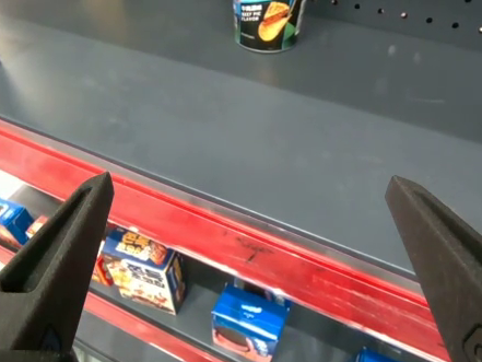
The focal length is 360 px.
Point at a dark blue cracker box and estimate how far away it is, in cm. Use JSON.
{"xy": [248, 318], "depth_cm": 45.9}
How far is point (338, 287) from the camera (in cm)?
26.6
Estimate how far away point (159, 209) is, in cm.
29.2
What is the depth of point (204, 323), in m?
0.576
